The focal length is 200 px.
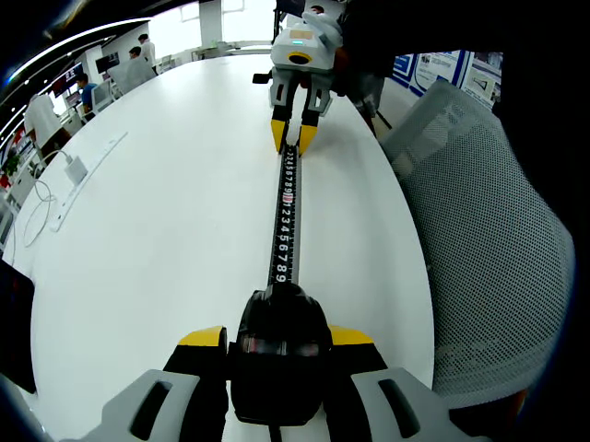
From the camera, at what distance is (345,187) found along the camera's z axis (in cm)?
24.4

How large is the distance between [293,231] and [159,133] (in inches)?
14.07

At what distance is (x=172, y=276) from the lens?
16.7cm

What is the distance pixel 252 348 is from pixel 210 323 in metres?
0.10

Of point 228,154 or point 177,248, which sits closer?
point 177,248

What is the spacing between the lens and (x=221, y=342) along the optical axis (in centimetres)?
8.5

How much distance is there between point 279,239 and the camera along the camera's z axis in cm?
19.1

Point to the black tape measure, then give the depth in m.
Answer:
[281,345], 0.073 m

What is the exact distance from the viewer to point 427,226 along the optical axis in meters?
0.23

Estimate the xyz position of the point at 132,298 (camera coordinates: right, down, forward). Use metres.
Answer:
(-0.155, 0.067, 0.148)

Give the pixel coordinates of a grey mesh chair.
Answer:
(478,239)

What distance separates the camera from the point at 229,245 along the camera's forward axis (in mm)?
190

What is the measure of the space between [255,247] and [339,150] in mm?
214

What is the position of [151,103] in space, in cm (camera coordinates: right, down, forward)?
(-45.0, -44.1, 44.1)

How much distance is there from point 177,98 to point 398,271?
0.70 meters

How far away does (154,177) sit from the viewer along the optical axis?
23.8cm

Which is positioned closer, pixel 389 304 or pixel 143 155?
pixel 389 304

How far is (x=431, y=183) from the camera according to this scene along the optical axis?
235mm

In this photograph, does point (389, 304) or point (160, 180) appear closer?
point (389, 304)
